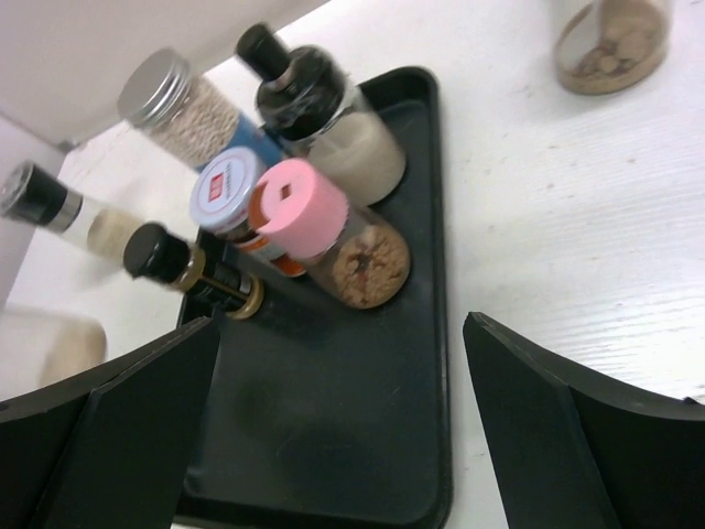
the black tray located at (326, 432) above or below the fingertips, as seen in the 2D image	below
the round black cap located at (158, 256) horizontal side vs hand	left
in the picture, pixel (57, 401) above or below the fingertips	below
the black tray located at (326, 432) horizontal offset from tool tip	0.013 m to the left
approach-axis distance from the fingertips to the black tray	0.019 m
